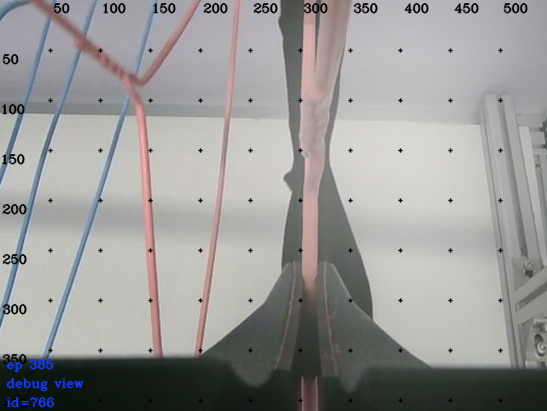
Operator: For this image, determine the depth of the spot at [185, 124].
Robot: Approximately 74.1 centimeters
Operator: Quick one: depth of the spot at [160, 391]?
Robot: Approximately 3.3 centimeters
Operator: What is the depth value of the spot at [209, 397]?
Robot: Approximately 3.5 centimeters
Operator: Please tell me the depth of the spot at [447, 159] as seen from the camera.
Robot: Approximately 65.3 centimeters
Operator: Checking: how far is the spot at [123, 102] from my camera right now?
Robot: Approximately 76.1 centimeters
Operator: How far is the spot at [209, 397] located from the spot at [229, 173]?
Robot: Approximately 66.1 centimeters
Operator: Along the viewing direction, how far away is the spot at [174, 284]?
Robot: Approximately 62.5 centimeters
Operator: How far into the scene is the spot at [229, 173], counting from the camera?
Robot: Approximately 69.1 centimeters
